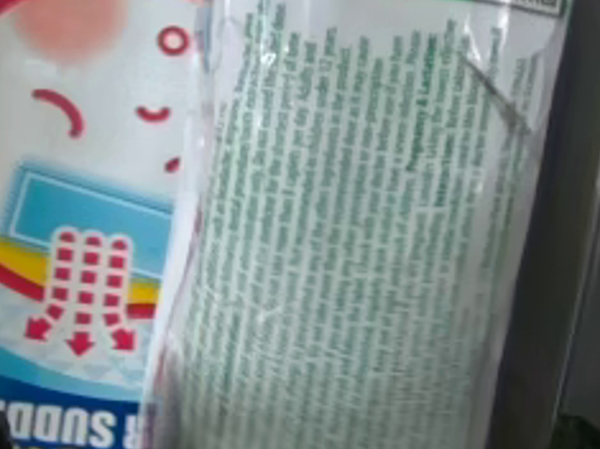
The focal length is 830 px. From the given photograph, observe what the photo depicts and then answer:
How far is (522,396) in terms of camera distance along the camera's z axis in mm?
189

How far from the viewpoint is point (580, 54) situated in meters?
0.175

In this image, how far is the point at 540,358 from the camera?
188 mm

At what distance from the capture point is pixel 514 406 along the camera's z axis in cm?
18.9

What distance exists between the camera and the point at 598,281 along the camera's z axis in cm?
18.6

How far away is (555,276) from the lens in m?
0.184
